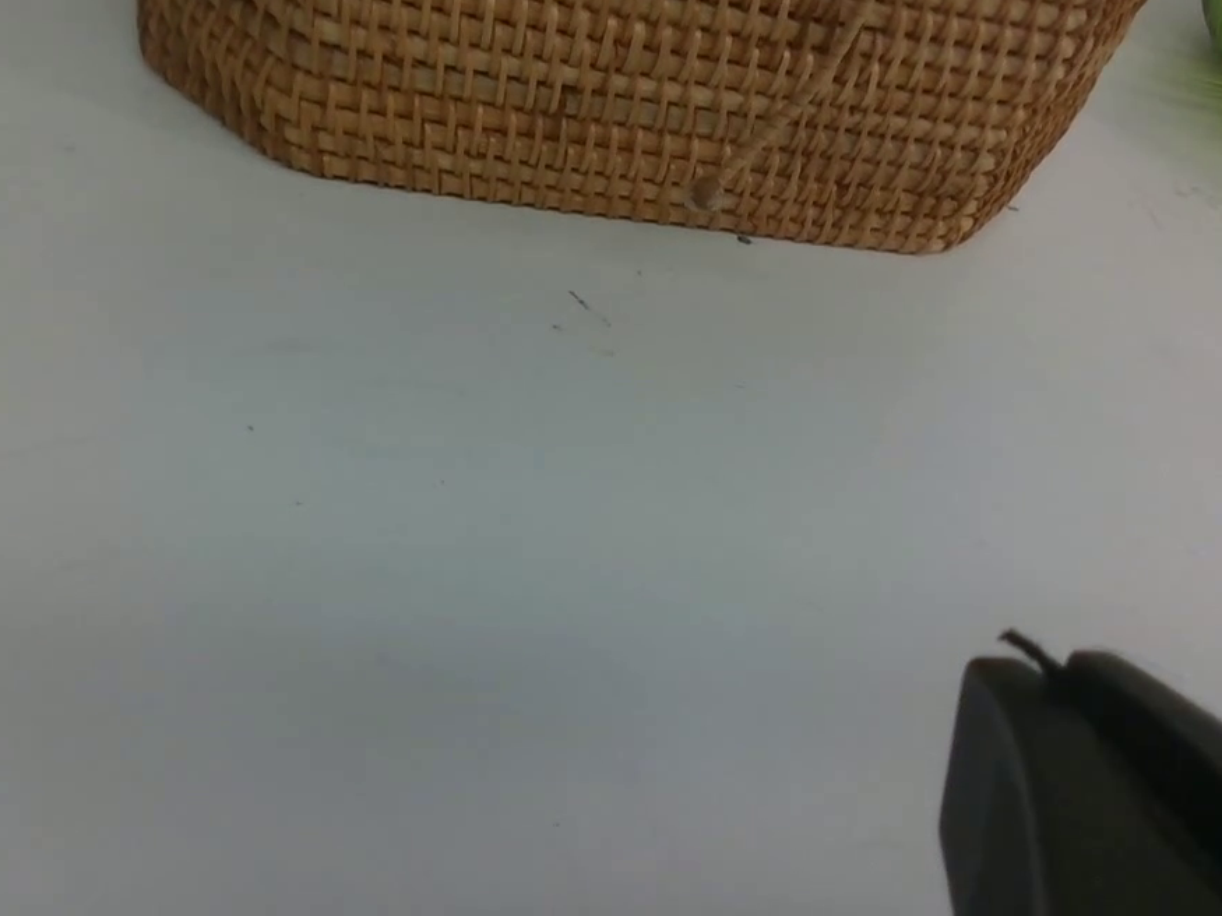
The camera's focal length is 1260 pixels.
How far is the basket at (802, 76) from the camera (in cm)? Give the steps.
True size ~ 23.1 cm
Opposite edges: (168, 81), (1092, 81)
Size in the image = 1092 - 168 = 924 px
Distance = focal length * true size / size in the image = 1260 * 23.1 / 924 = 31.5 cm
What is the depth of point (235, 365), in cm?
26.2
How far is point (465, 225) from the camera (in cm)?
31.6
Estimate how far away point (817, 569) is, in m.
0.270
